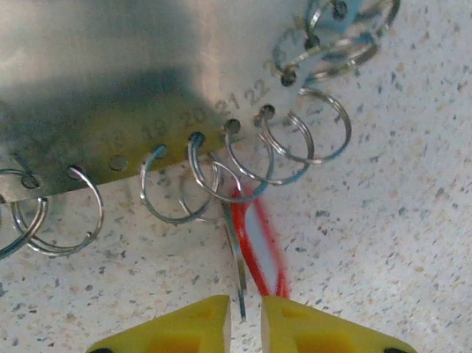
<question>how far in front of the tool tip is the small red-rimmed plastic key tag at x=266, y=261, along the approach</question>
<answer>0.030 m.</answer>
